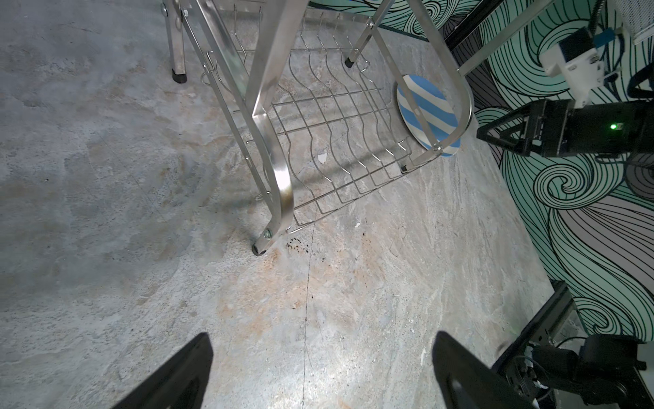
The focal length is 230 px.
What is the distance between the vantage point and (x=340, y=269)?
317 millimetres

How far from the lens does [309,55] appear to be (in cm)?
41.1

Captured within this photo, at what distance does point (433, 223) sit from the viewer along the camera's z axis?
43.6cm

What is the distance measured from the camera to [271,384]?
0.791ft

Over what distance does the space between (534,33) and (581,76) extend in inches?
17.25

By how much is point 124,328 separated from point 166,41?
0.318 meters

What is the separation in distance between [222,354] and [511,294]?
559mm

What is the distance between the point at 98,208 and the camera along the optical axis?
217 millimetres

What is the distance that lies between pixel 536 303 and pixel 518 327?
10.5 cm

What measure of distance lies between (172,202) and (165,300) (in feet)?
0.302

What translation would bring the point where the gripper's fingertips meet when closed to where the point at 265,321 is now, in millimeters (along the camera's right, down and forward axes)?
(-63, 65, 162)

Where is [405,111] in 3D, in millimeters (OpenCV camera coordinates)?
(178, -197, 492)

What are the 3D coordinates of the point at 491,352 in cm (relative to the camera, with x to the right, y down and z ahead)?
(30.1, 23.7, 40.8)

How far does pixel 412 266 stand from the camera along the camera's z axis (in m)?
0.381

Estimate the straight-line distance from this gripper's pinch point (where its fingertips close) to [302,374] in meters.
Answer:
0.205

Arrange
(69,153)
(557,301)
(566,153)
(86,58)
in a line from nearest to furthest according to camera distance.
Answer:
(69,153), (86,58), (566,153), (557,301)

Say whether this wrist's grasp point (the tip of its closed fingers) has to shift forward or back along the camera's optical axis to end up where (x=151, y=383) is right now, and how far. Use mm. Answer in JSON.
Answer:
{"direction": "back", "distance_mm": 28}

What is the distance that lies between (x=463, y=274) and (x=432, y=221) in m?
0.109

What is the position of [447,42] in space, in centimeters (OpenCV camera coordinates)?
(39.7, -50.1, 73.3)

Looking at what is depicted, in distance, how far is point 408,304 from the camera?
35.5 centimetres

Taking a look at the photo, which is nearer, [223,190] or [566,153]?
[223,190]

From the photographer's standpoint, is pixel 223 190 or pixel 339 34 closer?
pixel 223 190

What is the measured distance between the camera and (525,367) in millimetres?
414

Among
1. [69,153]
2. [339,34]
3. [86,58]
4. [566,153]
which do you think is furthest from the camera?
[339,34]

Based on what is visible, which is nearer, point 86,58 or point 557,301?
point 86,58

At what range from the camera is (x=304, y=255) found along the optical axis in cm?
30.0

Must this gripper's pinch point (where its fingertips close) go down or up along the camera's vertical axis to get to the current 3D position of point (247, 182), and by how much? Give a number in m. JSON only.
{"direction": "up", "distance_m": 0.083}
